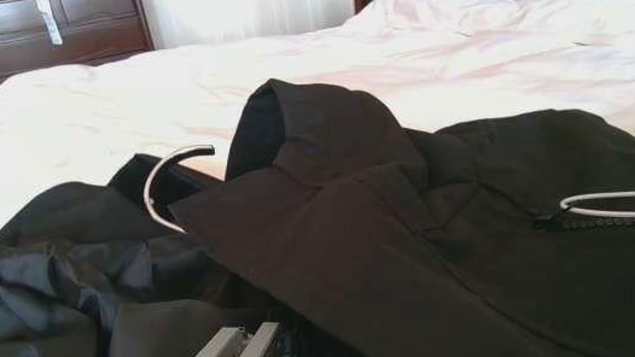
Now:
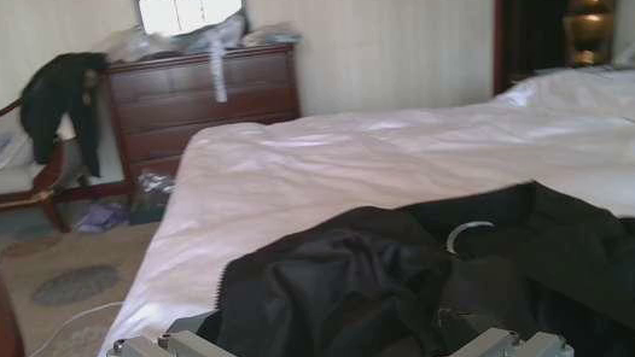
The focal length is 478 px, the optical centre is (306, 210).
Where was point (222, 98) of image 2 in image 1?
[58, 39]
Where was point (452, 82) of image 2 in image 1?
[314, 9]
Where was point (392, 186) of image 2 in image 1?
[205, 123]
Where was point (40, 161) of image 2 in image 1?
out of view
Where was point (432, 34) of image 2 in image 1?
out of view
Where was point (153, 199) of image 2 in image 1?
out of view
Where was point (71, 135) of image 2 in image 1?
out of view
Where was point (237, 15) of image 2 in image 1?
out of view
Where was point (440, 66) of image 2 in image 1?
out of view
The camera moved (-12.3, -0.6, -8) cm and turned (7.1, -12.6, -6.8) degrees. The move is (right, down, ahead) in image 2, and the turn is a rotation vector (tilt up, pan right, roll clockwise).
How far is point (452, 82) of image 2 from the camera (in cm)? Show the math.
Match in image 1: (314, 9)
Lens distortion: small
Corrected for the turn = (314, 9) rotated by (-7.1, 12.6, 6.8) degrees = (439, 79)
Shift in x = 439 - 452 = -13 px
Pixels from centre = 439 - 306 = 133 px
Depth = (focal length × move right - pixels from centre × move ahead) / shift = (478 × (-12.3) - 133 × (-8)) / (-13) = (-5879.4 - (-1064)) / (-13) = -4815.4 / (-13) = 370.4 cm
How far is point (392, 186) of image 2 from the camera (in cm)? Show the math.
Match in image 1: (205, 123)
Lens distortion: small
Corrected for the turn = (205, 123) rotated by (-7.1, 12.6, 6.8) degrees = (319, 180)
Shift in x = 319 - 392 = -73 px
Pixels from centre = 319 - 306 = 13 px
Depth = (focal length × move right - pixels from centre × move ahead) / shift = (478 × (-12.3) - 13 × (-8)) / (-73) = (-5879.4 - (-104)) / (-73) = -5775.4 / (-73) = 79.1 cm
